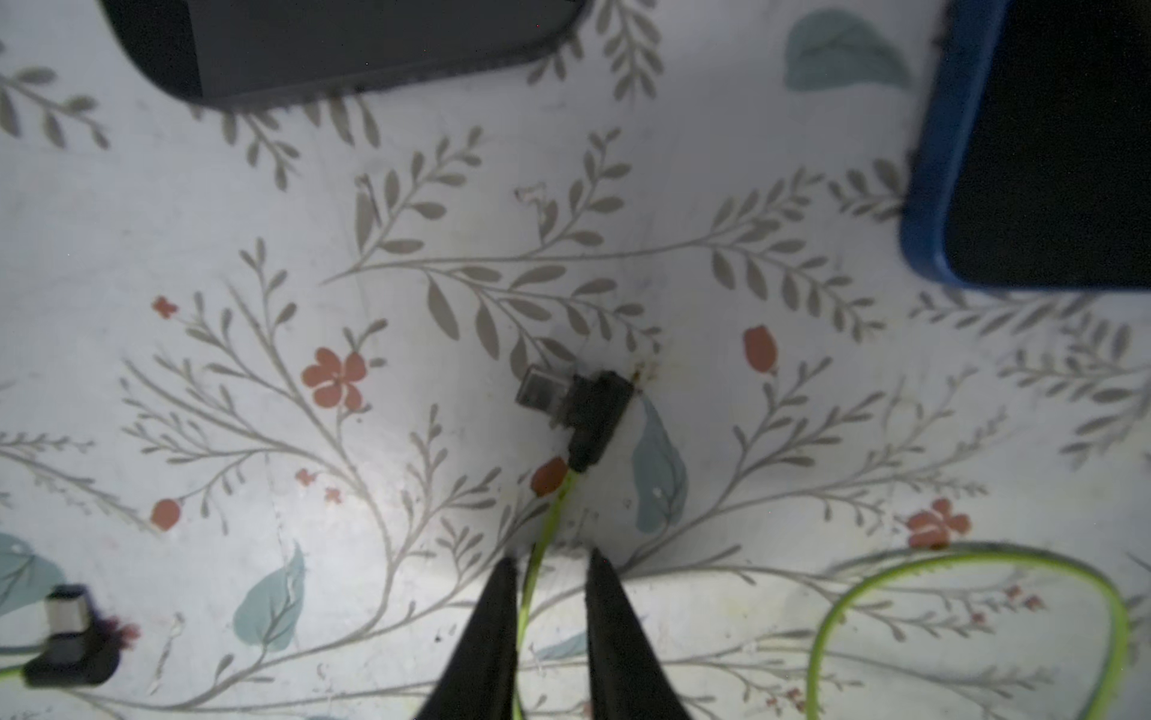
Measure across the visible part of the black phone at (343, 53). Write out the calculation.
True size ≈ 6.3 cm
Edge pixels: (126, 53), (541, 53)
Size in pixels = 541 - 126 = 415 px
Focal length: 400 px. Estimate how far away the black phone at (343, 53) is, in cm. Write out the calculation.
Distance from the camera = focal length · true size / size in pixels = 400 · 6.3 / 415 = 6.1 cm
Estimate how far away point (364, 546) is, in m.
0.092
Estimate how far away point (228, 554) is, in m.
0.092
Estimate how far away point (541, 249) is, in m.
0.074
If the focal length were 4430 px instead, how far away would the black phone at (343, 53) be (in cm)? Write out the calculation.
Distance from the camera = focal length · true size / size in pixels = 4430 · 6.3 / 415 = 67.3 cm
